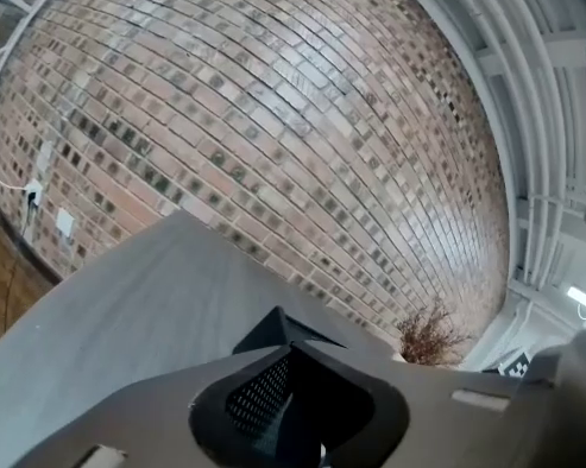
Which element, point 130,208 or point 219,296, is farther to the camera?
point 130,208

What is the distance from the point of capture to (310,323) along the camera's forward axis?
397mm

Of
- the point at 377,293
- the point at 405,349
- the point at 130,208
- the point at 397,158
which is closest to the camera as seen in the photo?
the point at 405,349

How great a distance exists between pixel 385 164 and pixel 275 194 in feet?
1.533

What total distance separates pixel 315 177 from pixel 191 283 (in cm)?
52.7

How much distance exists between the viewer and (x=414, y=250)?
2.715 ft

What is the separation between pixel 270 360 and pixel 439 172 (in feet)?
3.542

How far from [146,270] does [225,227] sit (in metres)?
0.419

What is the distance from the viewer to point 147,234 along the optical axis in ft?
0.762

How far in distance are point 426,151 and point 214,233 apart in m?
0.954

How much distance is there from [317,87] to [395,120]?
0.348 meters

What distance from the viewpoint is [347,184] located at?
2.150ft

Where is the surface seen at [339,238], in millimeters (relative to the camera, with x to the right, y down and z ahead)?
(185, 15, 703)

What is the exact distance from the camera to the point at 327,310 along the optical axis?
1.938 feet

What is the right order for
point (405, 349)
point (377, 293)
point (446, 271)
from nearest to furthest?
point (405, 349) < point (377, 293) < point (446, 271)

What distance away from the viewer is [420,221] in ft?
2.595

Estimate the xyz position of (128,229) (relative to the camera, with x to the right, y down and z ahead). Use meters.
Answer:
(-0.579, -0.027, 0.501)

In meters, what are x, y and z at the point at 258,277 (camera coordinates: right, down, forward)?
(-0.083, 0.105, 0.420)

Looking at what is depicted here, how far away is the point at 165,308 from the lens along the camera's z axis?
15.7 centimetres

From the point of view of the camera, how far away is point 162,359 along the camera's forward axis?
0.108 metres

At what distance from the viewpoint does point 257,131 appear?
0.538 metres

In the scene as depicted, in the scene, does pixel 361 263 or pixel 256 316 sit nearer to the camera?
pixel 256 316

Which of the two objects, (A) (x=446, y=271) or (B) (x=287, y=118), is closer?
(B) (x=287, y=118)
